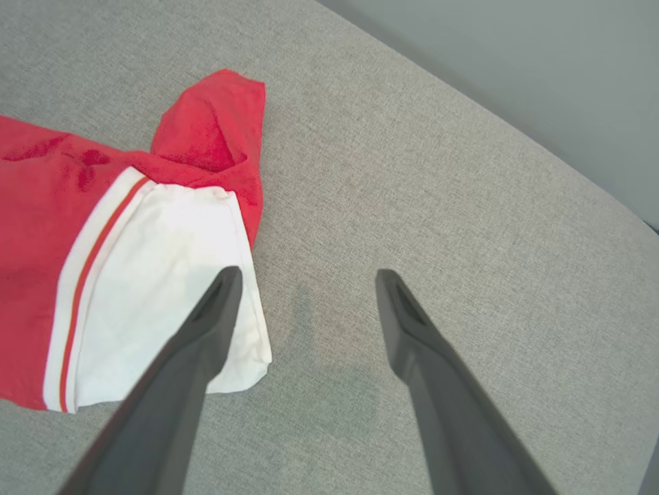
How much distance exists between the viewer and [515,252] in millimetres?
257

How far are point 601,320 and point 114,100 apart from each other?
0.379 metres

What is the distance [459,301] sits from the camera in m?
0.242

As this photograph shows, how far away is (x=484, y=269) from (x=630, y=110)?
256 mm

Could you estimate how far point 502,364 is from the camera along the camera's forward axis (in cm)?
24.6

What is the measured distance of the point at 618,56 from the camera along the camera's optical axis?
30.8 centimetres

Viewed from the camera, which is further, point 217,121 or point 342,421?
point 342,421

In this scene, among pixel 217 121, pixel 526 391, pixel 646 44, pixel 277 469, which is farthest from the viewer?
pixel 646 44

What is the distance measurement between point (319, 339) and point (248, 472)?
9.2 cm

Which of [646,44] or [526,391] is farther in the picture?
[646,44]

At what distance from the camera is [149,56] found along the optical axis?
211 millimetres

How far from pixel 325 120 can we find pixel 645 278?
0.923 ft

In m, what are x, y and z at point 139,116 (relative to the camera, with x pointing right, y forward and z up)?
(-0.122, 0.204, 0.084)

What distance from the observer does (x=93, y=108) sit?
7.82 inches

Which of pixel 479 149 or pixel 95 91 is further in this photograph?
pixel 479 149

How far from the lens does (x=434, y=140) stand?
252mm

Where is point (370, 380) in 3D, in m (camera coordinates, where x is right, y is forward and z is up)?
(0.026, 0.223, -0.086)

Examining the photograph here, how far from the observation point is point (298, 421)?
21.1 cm

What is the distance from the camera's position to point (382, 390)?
0.224m

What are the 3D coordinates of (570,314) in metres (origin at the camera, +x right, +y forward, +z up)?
(0.175, 0.263, -0.049)

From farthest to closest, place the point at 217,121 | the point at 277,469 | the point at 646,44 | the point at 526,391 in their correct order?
the point at 646,44
the point at 526,391
the point at 277,469
the point at 217,121

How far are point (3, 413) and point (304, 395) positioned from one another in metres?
0.182

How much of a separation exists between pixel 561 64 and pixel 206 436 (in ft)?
1.443
